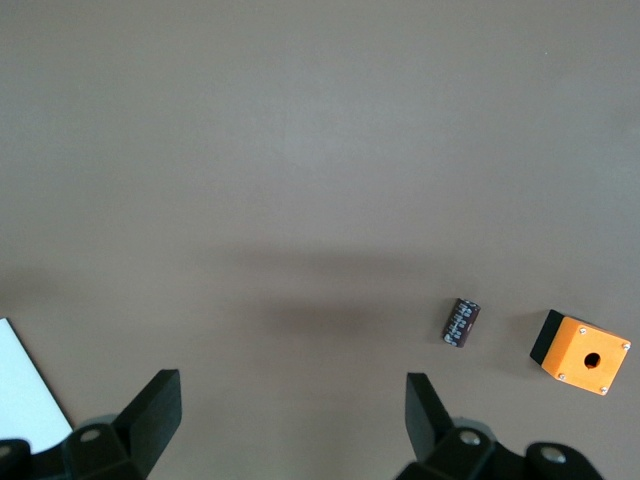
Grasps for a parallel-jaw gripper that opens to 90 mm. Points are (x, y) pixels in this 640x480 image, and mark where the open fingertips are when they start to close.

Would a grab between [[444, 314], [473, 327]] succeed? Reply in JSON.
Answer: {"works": true}

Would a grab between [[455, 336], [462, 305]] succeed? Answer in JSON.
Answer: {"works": false, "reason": "too_narrow"}

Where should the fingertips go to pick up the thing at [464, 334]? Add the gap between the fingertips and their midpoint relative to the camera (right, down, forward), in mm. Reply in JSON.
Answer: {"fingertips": [[437, 316], [480, 323]], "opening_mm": 61, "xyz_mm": [190, 109, 537]}

